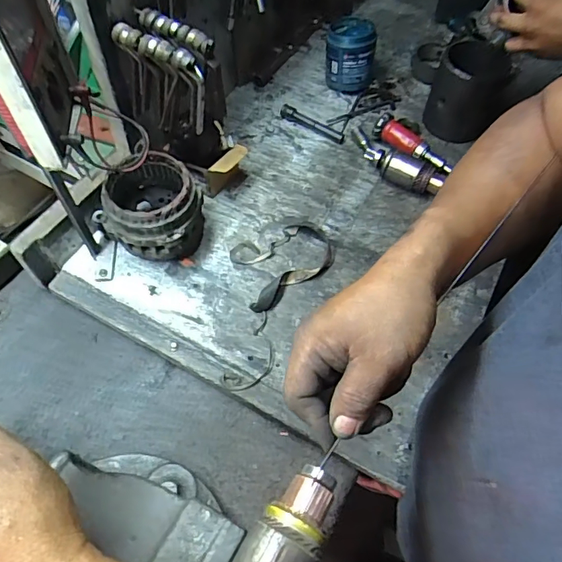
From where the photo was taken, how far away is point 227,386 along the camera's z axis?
2.055ft

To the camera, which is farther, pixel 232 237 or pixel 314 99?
pixel 314 99

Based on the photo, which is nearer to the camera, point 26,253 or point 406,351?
point 406,351

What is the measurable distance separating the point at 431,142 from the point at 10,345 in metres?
0.77

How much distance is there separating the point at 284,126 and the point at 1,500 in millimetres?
758

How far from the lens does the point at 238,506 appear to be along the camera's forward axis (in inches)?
22.40

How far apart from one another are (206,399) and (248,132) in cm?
49.2

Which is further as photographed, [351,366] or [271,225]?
[271,225]

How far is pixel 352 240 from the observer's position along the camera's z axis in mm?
748

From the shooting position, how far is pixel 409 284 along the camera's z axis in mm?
311

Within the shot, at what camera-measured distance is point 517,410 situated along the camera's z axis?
0.32 metres

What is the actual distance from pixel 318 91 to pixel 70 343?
0.65 meters

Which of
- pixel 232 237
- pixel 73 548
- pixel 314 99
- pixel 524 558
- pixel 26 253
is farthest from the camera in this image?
pixel 314 99

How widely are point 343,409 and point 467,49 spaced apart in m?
0.71

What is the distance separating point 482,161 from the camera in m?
0.39

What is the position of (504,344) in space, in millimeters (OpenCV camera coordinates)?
(164, 47, 347)

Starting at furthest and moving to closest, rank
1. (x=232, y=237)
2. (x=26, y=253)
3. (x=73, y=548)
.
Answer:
(x=232, y=237) → (x=26, y=253) → (x=73, y=548)

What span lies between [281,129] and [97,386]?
1.777 ft

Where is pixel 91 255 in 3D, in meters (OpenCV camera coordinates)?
(-0.283, -0.039, 0.710)

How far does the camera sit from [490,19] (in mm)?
661

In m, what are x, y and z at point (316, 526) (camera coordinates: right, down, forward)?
(0.024, 0.163, 0.313)

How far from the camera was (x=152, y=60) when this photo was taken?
0.58 metres

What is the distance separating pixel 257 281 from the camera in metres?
0.71
